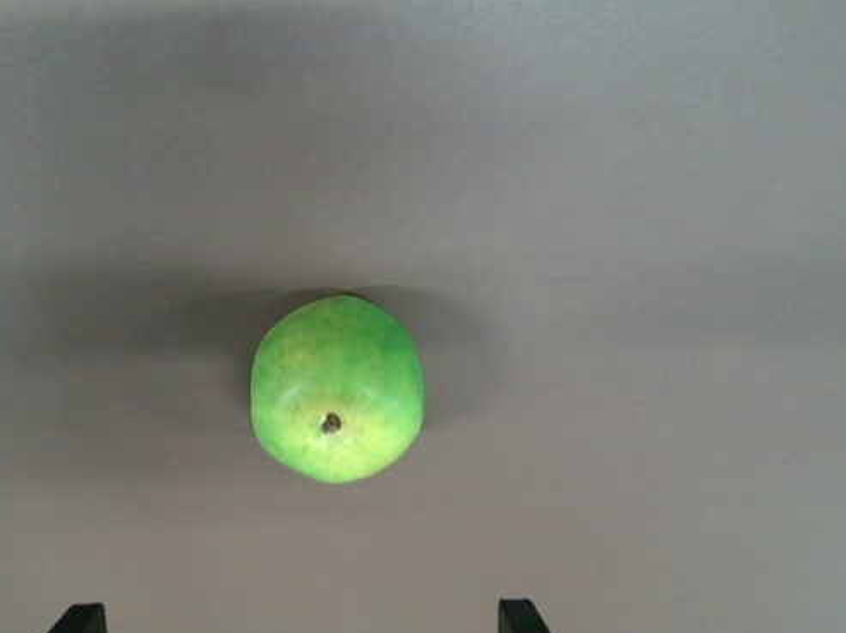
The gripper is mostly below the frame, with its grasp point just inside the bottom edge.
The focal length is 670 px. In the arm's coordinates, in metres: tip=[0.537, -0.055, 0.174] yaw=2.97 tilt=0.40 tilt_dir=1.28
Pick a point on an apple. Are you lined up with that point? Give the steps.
Apple: at (335, 410)
Spot straight below the gripper: (330, 375)
Gap right in the picture ≈ 0.001 m
Gap up in the picture ≈ -0.014 m
Picture right, in the arm's axes = (cos(yaw), sin(yaw)) = (cos(2.97), sin(2.97)) = (-0.985, 0.171)
Picture up, in the arm's axes = (-sin(yaw), cos(yaw)) = (-0.171, -0.985)
Move = gap right × picture right + gap up × picture up = 0.001 × (-0.985, 0.171) + (-0.014) × (-0.171, -0.985) = (0.001, 0.014) m
Target = tip + move = (0.537, -0.055) + (0.001, 0.014) = (0.538, -0.041) m
Distance to move = √(0.001² + 0.014²) = 0.014 m
Lined up (within 0.02 m)? 0.014 < 0.02, so yes
